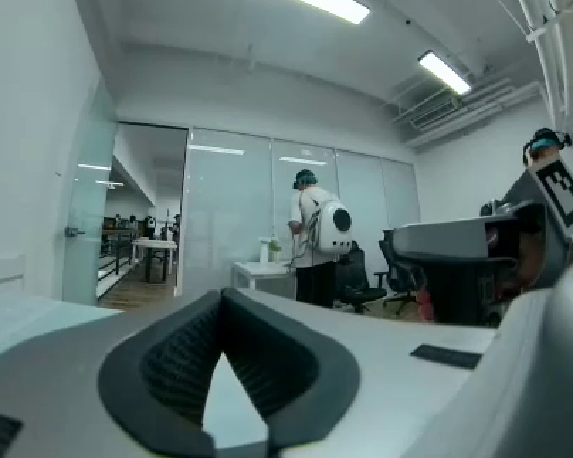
- camera-nearest of the surface at (x=365, y=12) and the surface at (x=273, y=176): surface at (x=365, y=12)
- farther item, the surface at (x=119, y=304) vs the surface at (x=386, y=315): surface at (x=386, y=315)
- the surface at (x=149, y=105) depth (feet): 6.1
- range to the surface at (x=121, y=131) (feet): 6.5
- the surface at (x=217, y=204) z distance from camera (feet): 7.5
